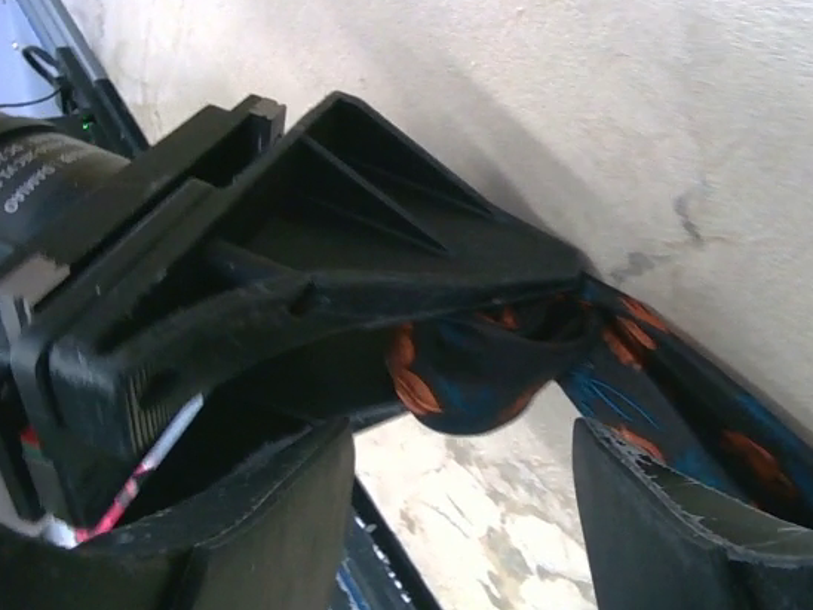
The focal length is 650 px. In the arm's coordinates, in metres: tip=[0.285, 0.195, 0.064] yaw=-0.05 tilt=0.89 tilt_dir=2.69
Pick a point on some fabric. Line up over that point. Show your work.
Fabric: at (585, 339)
Going straight down, the gripper lands at: (584, 352)
Offset right in the image: about 0.000 m
Offset up in the image: about 0.004 m
Image right, in the arm's axes = (cos(yaw), sin(yaw)) = (cos(-0.05), sin(-0.05)) = (0.999, -0.050)
Image up, in the arm's axes = (-sin(yaw), cos(yaw)) = (0.050, 0.999)
Move = offset right * image right + offset up * image up = 0.000 * (0.999, -0.050) + 0.004 * (0.050, 0.999) = (0.000, 0.004) m
New position = tip + move = (0.285, 0.195) + (0.000, 0.004) = (0.285, 0.199) m
Distance to move = sqrt(0.000^2 + 0.004^2) = 0.004 m
Lined up already (within 0.02 m)? 0.004 < 0.02, so yes
